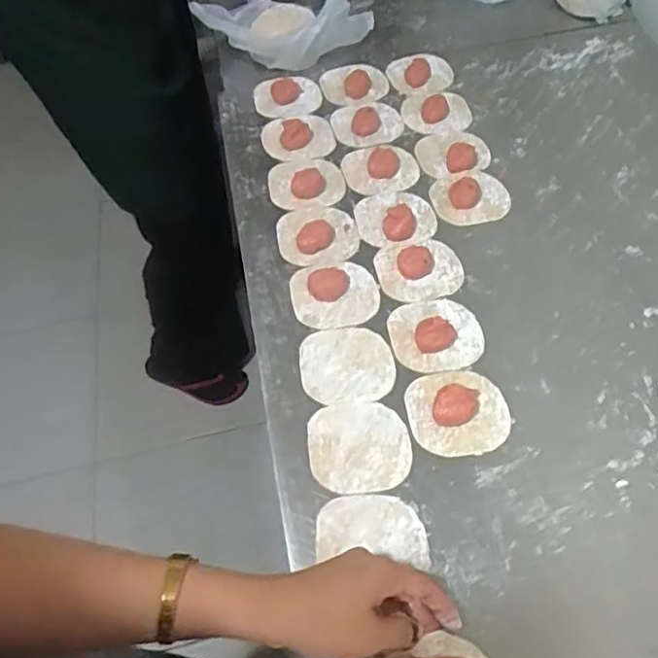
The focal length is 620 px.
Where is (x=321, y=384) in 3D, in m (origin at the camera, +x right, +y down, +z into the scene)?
(-0.006, 0.049, 0.577)

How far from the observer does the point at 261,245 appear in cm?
67.1

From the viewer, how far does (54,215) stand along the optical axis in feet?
5.534

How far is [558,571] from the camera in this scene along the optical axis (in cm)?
48.5

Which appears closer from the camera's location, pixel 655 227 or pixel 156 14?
pixel 655 227

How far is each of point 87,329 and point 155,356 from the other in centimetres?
25.4

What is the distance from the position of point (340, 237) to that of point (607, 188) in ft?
1.024

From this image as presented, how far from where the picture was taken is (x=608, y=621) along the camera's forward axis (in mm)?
465

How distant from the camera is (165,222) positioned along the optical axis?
1.275 metres

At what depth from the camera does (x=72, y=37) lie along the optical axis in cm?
95.0

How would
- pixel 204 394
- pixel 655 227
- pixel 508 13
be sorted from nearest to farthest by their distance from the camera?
pixel 655 227 → pixel 508 13 → pixel 204 394

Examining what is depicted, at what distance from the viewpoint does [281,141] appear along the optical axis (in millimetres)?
744

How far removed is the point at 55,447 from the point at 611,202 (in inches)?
53.17

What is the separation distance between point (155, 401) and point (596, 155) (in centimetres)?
111.1

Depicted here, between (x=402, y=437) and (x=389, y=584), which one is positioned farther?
(x=402, y=437)

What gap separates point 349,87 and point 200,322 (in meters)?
0.794

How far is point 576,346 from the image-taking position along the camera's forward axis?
1.904 feet

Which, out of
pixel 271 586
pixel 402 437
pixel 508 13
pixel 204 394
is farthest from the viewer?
pixel 204 394

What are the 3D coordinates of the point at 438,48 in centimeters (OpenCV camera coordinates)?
(15.9, -40.8, 85.5)

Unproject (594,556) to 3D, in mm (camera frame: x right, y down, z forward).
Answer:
(206, 175, 487)

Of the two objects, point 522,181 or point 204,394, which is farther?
point 204,394

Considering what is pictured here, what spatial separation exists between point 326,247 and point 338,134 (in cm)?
17.4

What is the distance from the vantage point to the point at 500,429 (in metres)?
0.545
